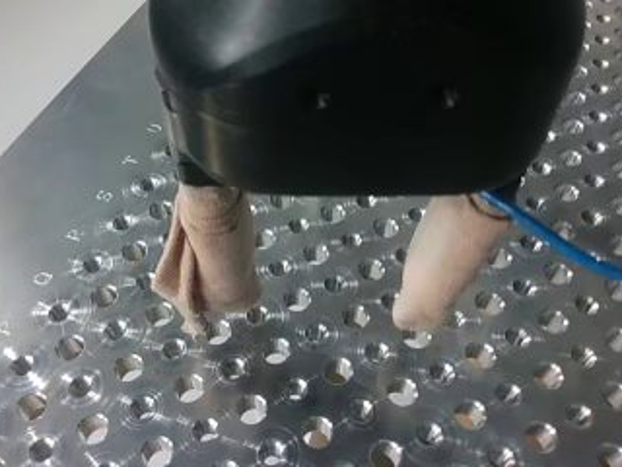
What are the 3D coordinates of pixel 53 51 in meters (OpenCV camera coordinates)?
(-0.120, -0.085, 0.278)

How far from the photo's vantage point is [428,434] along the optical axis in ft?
0.546

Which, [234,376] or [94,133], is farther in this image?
[94,133]

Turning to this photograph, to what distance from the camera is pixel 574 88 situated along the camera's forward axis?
0.269 metres

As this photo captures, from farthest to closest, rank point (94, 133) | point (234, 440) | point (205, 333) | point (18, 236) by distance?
point (94, 133) > point (18, 236) > point (205, 333) > point (234, 440)

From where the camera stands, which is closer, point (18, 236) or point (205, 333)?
point (205, 333)

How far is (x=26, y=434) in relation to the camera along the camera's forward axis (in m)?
0.163

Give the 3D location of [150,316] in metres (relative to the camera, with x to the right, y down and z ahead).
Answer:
(-0.052, 0.027, 0.188)

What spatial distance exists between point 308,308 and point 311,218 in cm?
3.9

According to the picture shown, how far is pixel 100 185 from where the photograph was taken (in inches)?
8.82

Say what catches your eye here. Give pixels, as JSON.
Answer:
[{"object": "cable", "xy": [586, 257]}]

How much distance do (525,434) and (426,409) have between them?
0.028 meters

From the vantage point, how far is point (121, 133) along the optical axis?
24.3 cm

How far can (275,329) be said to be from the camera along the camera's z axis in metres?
0.186

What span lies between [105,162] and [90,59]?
7.1 centimetres

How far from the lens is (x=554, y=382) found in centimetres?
17.8

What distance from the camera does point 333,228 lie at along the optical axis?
0.702 ft

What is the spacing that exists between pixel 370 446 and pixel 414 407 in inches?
0.71
